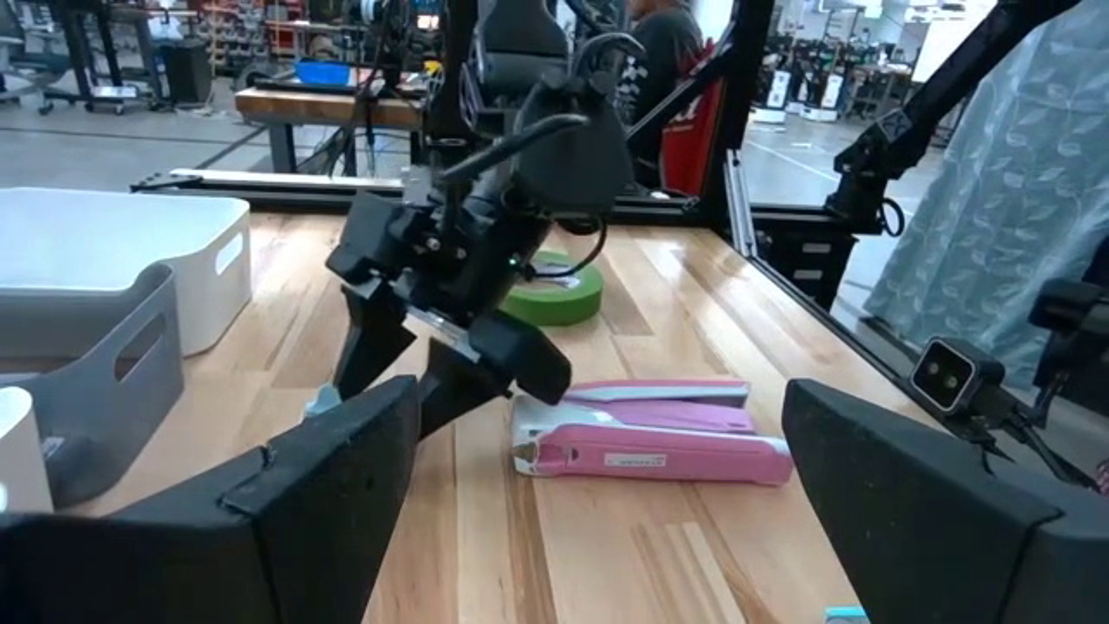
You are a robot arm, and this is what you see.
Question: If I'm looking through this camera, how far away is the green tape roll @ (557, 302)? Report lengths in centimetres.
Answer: That's 50.3 centimetres.

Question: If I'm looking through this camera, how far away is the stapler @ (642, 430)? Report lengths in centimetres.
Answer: That's 33.2 centimetres.

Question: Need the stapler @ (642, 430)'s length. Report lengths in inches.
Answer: Maybe 6.1 inches.

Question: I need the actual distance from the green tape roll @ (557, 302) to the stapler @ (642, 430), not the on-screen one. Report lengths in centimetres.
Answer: 19.6 centimetres or so.

